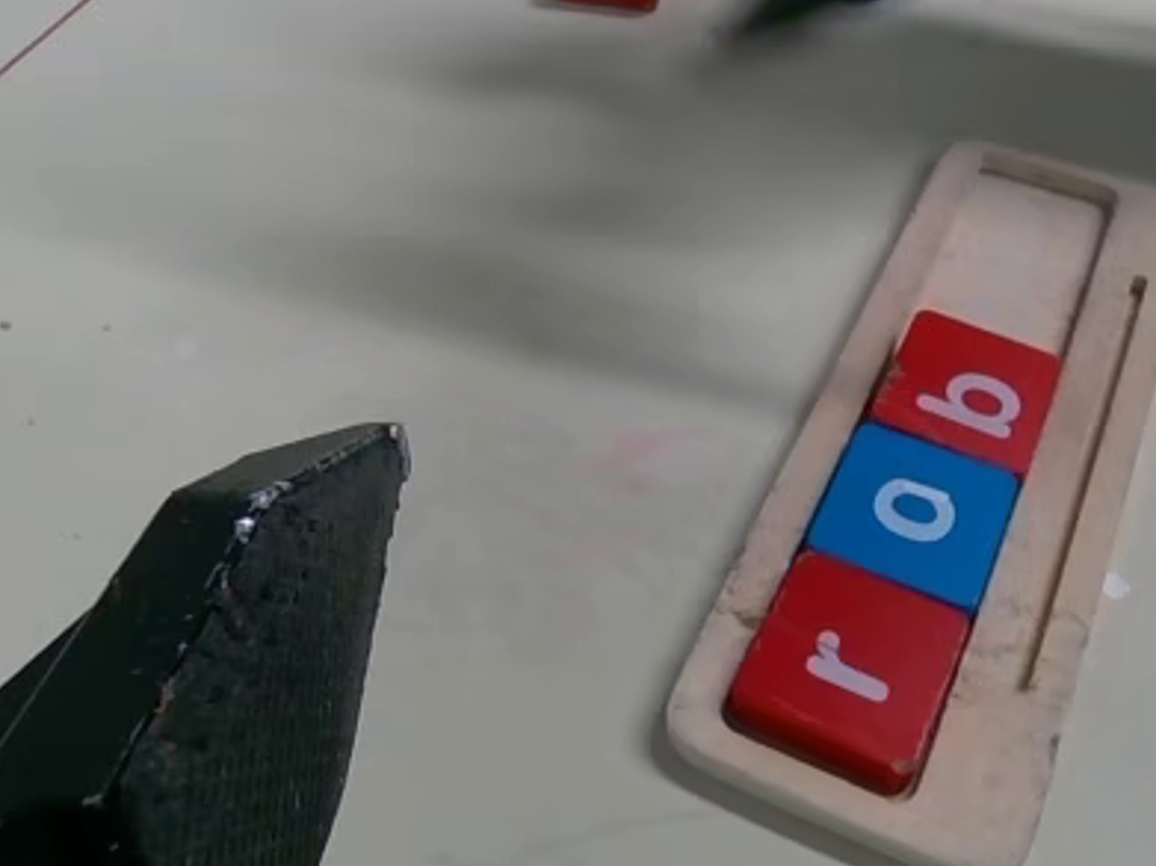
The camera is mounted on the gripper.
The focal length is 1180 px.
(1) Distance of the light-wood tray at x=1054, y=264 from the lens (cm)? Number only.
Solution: 26.8
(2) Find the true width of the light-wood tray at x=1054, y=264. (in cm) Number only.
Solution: 6.2
